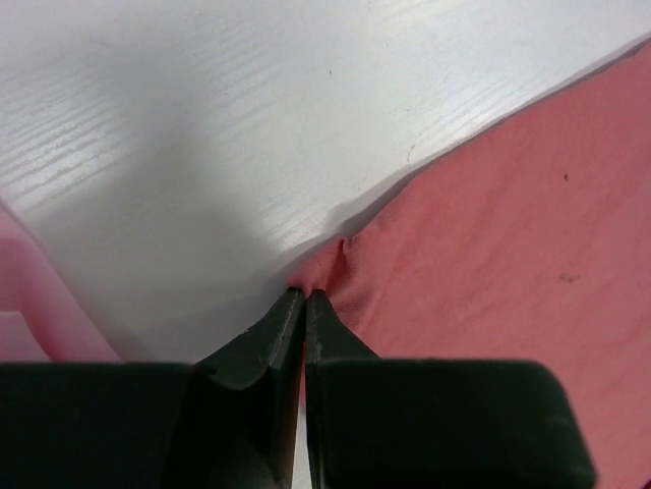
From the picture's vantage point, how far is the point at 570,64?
0.161 m

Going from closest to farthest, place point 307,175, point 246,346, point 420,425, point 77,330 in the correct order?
1. point 420,425
2. point 246,346
3. point 77,330
4. point 307,175

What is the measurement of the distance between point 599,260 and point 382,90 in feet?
0.505

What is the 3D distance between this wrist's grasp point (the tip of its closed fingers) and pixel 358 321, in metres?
0.024

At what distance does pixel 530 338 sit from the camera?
0.202 m

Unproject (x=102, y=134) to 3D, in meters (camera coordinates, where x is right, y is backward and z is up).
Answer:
(-0.061, -0.110, 0.032)

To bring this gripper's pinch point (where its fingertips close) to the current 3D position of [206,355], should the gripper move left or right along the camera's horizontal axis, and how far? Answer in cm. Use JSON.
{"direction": "left", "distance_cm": 3.5}

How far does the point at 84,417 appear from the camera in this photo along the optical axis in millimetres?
31

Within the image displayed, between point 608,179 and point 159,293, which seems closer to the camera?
point 159,293

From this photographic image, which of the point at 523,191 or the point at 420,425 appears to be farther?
the point at 523,191

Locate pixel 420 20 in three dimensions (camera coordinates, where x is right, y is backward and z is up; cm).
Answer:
(3.4, -13.3, 7.7)

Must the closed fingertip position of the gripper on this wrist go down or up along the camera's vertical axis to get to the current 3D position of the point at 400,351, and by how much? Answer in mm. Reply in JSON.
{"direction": "down", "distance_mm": 27}

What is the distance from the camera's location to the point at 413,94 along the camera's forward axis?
5.51 inches

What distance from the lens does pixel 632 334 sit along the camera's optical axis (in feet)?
0.775

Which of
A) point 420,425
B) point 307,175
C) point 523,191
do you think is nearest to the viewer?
point 420,425

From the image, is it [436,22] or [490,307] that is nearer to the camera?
[436,22]

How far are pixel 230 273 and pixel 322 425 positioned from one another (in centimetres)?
10.9

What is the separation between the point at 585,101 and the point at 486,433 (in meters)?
0.185

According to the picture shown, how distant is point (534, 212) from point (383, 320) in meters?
0.085

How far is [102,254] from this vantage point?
0.390 feet

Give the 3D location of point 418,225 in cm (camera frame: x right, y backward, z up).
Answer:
(3.8, -15.5, 1.0)

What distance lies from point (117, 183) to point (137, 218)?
0.038ft

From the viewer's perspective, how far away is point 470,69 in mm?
145

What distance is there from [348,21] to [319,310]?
0.297 feet

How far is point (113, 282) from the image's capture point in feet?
0.402

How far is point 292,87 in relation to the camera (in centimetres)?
12.5

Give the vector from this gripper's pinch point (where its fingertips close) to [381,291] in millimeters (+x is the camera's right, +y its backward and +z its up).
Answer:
(30, -8, 1)
